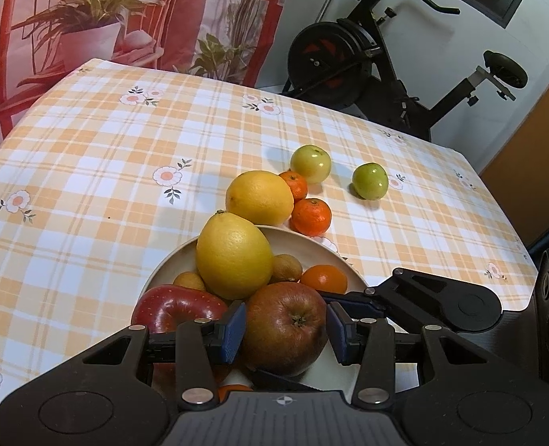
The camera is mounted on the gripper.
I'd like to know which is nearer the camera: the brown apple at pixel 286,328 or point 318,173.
the brown apple at pixel 286,328

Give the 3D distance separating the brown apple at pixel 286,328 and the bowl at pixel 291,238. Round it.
approximately 11 cm

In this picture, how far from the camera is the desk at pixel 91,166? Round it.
approximately 27 cm

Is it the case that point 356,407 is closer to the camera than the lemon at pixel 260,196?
yes

